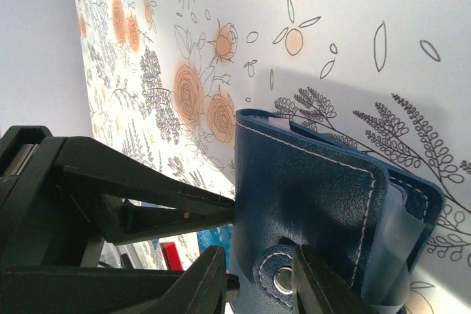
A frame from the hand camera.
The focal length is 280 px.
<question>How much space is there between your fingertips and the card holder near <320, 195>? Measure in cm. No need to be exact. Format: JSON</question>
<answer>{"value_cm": 3}</answer>
